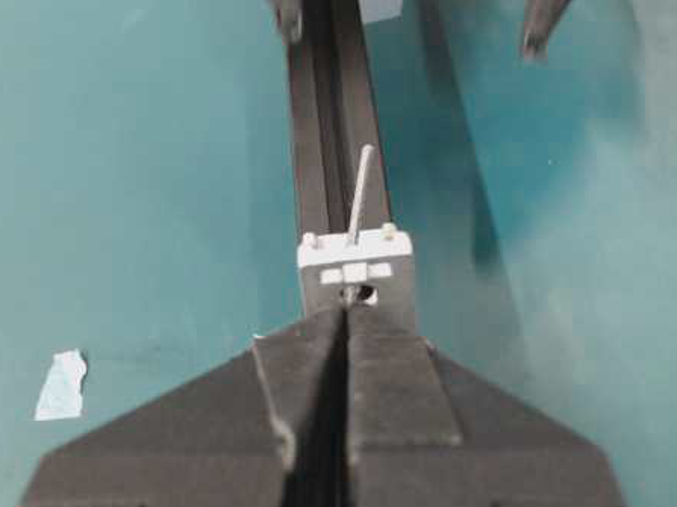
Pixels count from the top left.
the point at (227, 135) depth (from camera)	10.9 inches
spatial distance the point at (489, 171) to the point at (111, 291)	4.0 inches
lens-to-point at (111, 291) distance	9.6 inches
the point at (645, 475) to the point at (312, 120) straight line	4.2 inches
